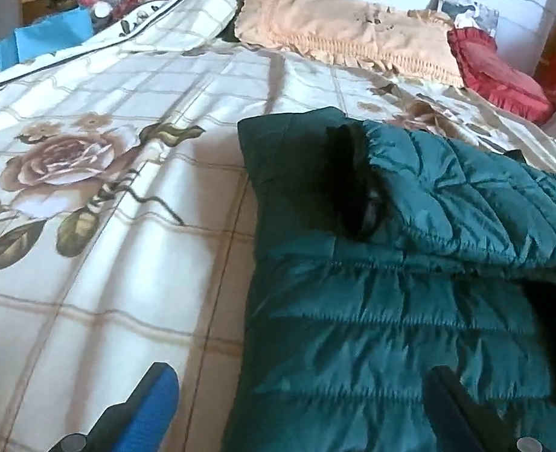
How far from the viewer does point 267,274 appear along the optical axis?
0.715 ft

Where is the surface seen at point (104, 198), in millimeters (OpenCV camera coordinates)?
(-152, -28, 303)

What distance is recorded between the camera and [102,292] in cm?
22.4

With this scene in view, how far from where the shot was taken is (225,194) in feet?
1.06

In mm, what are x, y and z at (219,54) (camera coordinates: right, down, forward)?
(-121, -352, 695)

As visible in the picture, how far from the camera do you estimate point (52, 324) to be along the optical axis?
0.20 m

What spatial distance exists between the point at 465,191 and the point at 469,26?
3.962 feet

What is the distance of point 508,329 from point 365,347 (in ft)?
0.34

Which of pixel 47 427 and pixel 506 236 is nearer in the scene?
pixel 47 427

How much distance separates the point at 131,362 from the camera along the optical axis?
189mm

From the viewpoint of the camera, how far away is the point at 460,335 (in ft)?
0.63

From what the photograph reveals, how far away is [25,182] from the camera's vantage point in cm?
31.4

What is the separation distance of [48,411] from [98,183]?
218 millimetres

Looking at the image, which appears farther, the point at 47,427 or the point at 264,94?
the point at 264,94

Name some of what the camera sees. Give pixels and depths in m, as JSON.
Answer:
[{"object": "bed", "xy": [62, 257], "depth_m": 0.246}]

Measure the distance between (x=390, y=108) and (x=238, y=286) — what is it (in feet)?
1.40

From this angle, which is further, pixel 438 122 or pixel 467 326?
pixel 438 122

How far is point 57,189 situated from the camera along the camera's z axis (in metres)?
0.31
